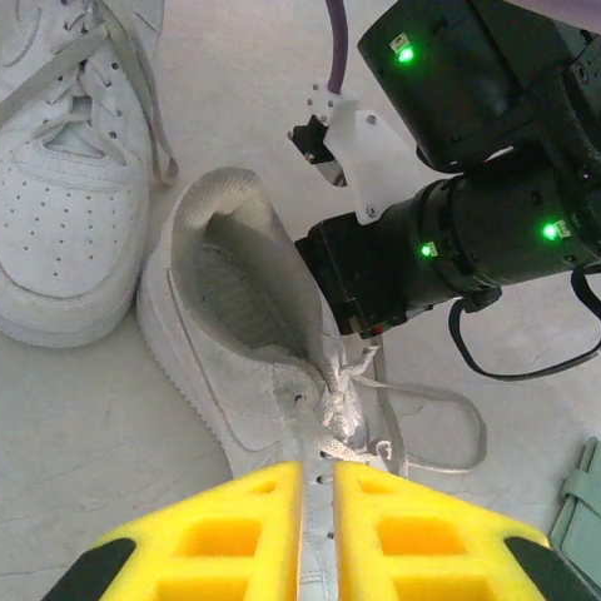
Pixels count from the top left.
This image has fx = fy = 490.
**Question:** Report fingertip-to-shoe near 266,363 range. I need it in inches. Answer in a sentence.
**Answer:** It's 4.7 inches.

